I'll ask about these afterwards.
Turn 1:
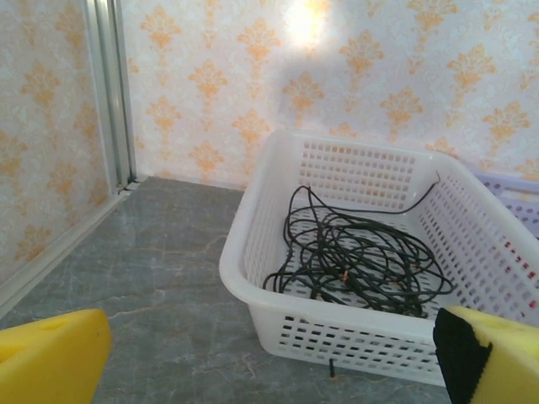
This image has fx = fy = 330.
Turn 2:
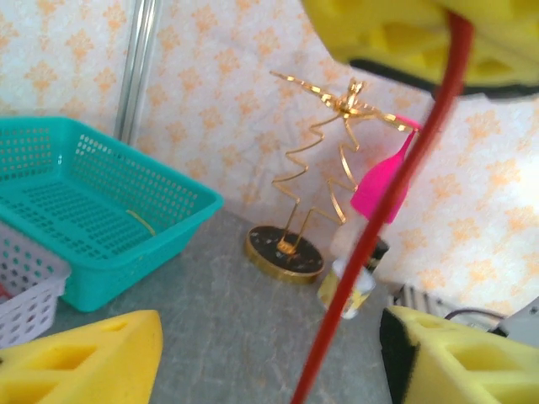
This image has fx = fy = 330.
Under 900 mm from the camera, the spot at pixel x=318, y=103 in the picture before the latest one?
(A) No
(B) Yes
(B)

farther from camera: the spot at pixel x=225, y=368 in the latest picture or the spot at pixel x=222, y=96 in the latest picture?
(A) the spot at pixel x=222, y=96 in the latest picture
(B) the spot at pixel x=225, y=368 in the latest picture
(A)

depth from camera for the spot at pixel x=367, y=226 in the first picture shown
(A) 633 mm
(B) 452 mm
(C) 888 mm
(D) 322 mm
(B)

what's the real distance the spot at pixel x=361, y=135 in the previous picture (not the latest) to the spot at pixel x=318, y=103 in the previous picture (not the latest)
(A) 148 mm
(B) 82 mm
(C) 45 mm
(B)

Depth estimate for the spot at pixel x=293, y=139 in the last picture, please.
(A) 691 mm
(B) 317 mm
(A)

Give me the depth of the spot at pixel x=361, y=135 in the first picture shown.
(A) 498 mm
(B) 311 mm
(A)

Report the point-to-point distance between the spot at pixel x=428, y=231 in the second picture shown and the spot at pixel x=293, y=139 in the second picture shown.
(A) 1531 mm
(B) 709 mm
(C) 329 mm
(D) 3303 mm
(C)

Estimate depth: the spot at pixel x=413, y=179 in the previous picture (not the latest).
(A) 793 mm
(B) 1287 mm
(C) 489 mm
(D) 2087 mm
(C)

